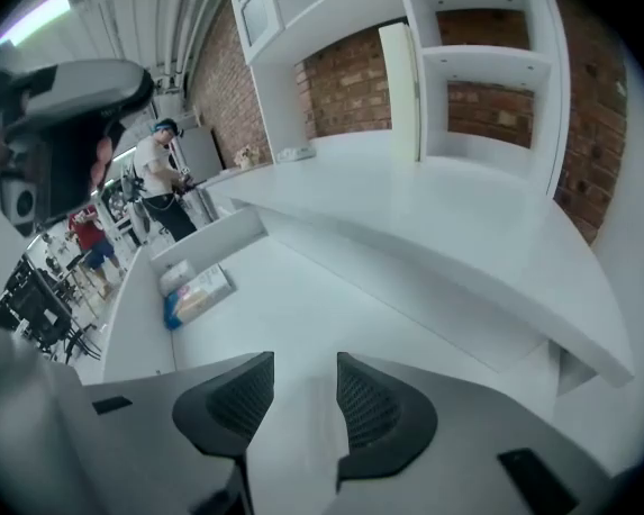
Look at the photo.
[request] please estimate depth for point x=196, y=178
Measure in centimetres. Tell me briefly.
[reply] Point x=196, y=178 is at a depth of 195.0 centimeters.
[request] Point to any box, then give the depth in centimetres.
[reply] x=202, y=291, 24.8 centimeters
